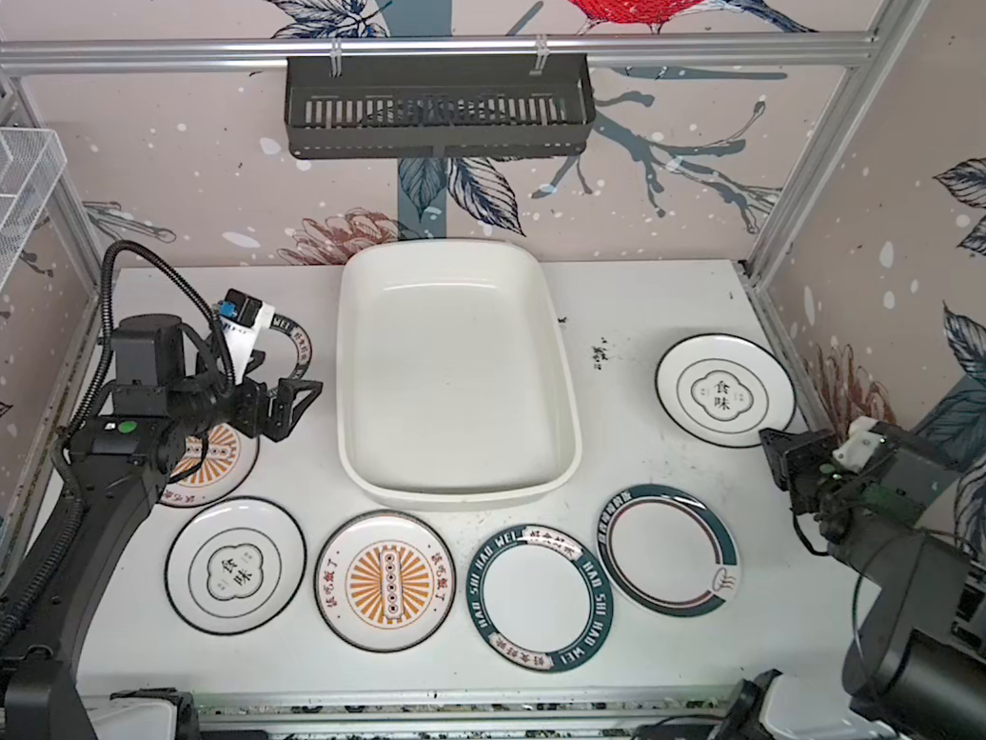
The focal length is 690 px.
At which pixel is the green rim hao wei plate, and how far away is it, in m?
(541, 596), 0.863 m
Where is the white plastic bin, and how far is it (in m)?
(457, 390), 1.058 m
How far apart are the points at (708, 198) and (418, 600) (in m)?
0.81
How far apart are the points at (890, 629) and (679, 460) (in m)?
0.54
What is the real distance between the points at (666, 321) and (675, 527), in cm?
37.2
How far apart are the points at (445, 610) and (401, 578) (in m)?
0.07
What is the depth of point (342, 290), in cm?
109.4
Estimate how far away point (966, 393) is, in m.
0.80
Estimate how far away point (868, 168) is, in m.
0.98
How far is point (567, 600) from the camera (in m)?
0.87
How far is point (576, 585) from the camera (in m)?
0.87
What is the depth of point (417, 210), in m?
1.19
